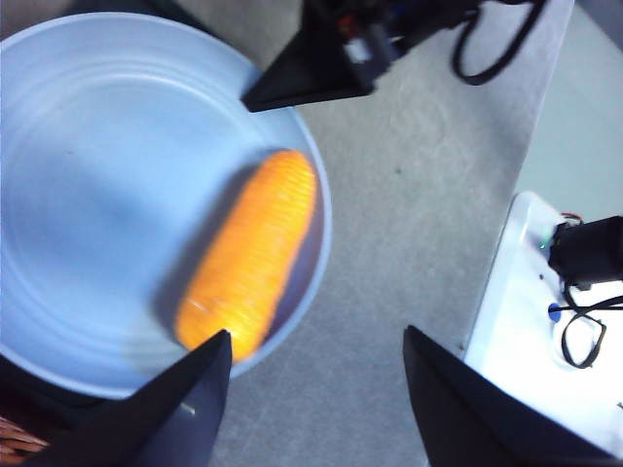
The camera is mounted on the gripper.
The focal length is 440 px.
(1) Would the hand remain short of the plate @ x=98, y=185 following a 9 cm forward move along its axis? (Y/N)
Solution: Y
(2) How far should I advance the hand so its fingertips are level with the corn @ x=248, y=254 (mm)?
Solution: 133 mm
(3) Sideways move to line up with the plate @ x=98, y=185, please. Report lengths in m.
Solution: 0.130 m left
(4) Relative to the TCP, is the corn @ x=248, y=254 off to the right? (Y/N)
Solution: N
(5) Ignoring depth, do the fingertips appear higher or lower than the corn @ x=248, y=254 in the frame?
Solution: lower
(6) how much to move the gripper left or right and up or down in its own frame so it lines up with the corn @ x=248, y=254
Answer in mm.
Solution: 42 mm left, 31 mm down
